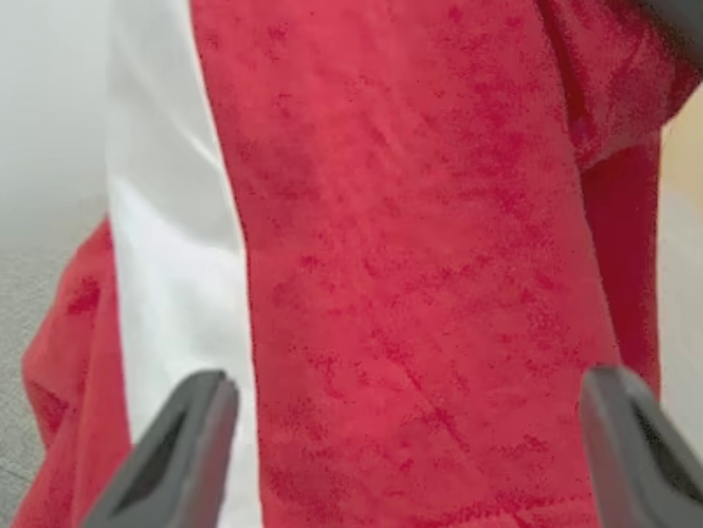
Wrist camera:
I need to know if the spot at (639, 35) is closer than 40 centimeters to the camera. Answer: Yes.
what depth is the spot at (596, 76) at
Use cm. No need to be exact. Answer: About 18 centimeters.
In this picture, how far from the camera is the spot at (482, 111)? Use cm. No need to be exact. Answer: About 17 centimeters.
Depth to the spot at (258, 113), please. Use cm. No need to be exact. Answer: About 16 centimeters.
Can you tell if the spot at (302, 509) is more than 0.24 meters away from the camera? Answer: No.
